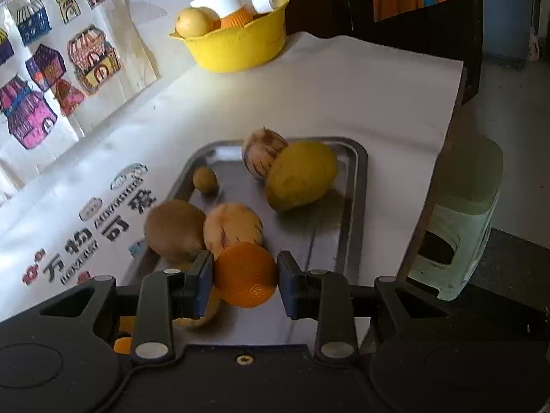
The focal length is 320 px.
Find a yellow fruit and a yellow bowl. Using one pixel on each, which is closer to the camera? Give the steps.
Yellow fruit: pixel (303, 171), depth ≈ 25.4 cm
Yellow bowl: pixel (233, 48), depth ≈ 45.3 cm
Depths: 25.4 < 45.3
Closer: yellow fruit
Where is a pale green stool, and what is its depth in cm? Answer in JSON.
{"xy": [470, 171], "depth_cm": 53.1}
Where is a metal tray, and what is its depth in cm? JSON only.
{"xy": [322, 232], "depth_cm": 25.6}
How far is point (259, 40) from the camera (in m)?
0.453
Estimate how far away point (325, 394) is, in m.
0.045
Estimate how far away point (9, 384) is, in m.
0.036
